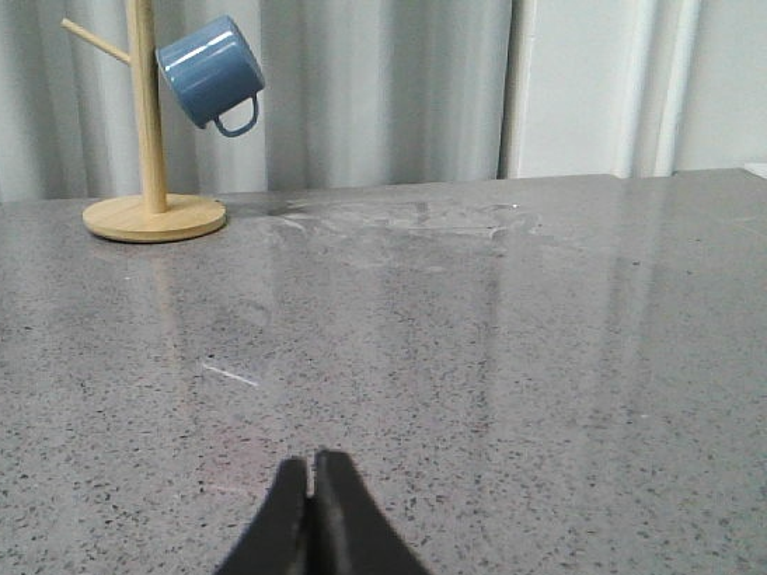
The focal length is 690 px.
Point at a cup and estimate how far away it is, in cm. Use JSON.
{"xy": [211, 69], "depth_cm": 55.9}
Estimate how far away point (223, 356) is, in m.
0.38
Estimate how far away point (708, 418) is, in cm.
31.4
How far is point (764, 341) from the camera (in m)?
0.39
